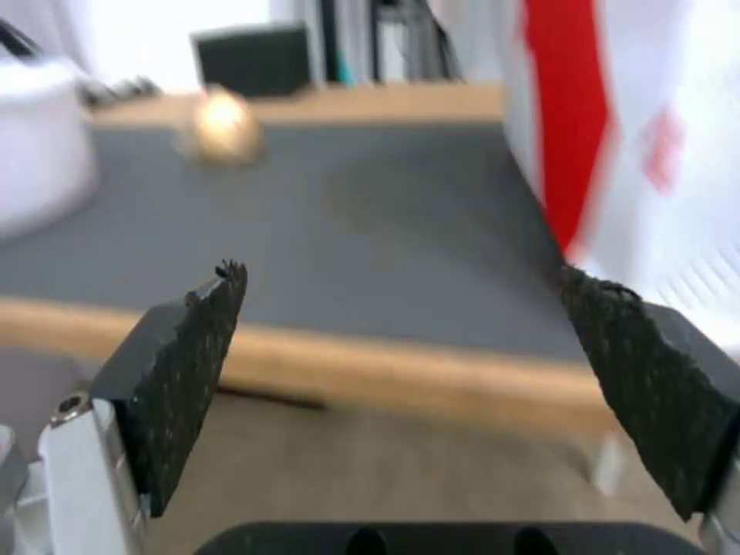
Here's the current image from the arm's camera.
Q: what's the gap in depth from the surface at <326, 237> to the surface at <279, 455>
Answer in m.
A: Approximately 0.802 m.
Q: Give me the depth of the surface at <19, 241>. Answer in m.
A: The camera is 0.325 m from the surface at <19, 241>.
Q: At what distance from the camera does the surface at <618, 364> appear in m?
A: Around 0.094 m.
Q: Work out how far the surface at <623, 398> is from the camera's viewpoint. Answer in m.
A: I'd say 0.093 m.
